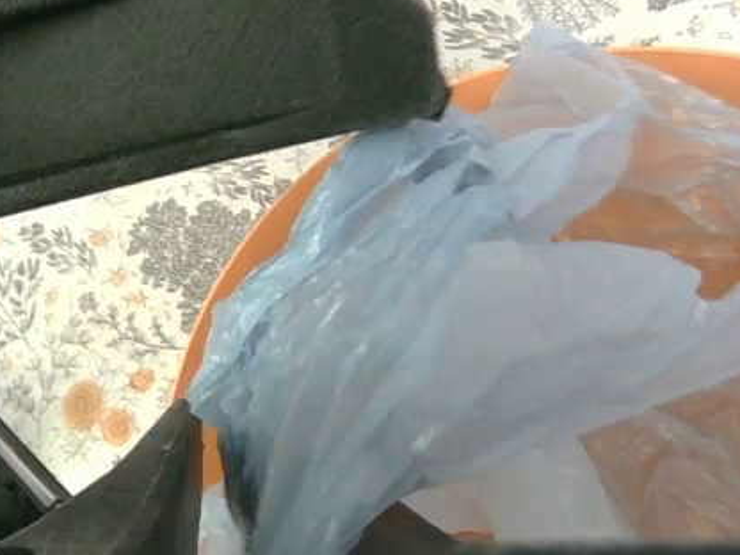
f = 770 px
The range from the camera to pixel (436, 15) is 582 millimetres.
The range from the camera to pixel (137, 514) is 86 millimetres.
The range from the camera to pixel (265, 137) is 98 millimetres.
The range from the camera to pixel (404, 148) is 113 millimetres.
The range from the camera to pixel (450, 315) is 108 millimetres.
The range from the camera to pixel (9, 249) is 647 millimetres.
